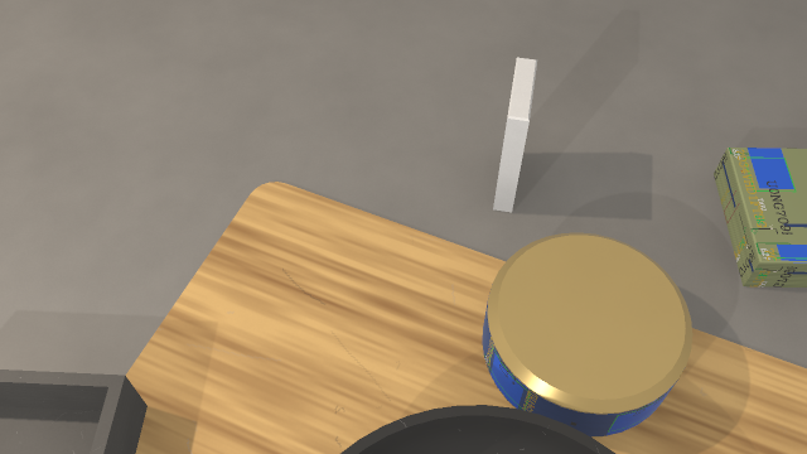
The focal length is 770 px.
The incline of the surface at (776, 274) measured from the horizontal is 90°.
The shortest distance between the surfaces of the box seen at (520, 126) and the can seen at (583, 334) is 37mm.
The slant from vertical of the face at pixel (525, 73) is 90°.
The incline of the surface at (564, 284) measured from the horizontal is 0°.
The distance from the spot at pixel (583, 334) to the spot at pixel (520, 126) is 95mm.
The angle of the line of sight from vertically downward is 35°.
